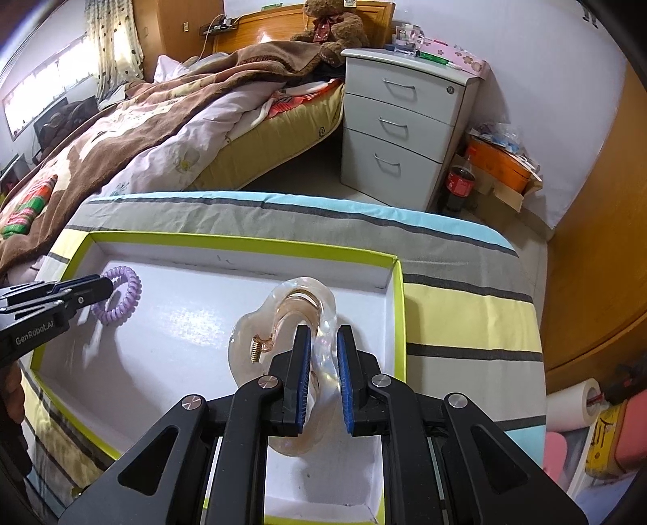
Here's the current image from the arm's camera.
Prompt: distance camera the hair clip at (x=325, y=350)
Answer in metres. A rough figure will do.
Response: 0.10 metres

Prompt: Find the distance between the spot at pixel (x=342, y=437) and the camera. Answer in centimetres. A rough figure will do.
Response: 11 centimetres

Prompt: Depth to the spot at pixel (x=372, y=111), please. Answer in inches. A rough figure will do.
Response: 27 inches

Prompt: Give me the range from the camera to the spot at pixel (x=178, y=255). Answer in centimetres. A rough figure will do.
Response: 17 centimetres

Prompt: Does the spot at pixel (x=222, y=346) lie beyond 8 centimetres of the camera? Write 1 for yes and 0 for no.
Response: 1

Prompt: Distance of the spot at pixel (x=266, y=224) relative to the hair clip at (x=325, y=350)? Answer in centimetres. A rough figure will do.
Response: 13 centimetres

